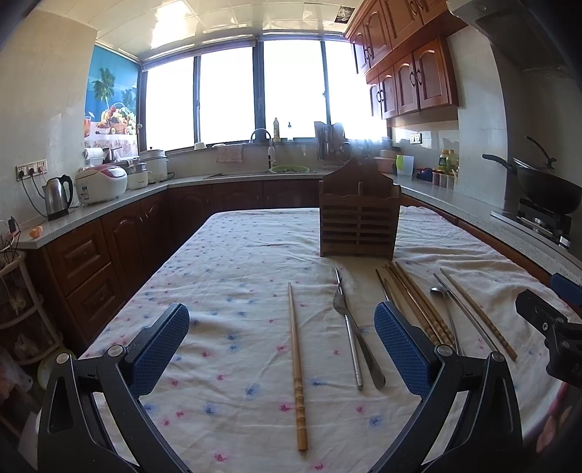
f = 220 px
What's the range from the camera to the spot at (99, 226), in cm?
Approximately 80.7 cm
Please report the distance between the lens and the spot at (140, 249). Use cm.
Approximately 115.8 cm
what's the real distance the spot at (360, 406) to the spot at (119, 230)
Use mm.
Approximately 1243 mm
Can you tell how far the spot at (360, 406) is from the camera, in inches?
Approximately 5.5 in
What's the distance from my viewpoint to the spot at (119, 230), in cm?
Approximately 96.7 cm
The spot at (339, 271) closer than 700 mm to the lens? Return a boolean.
True
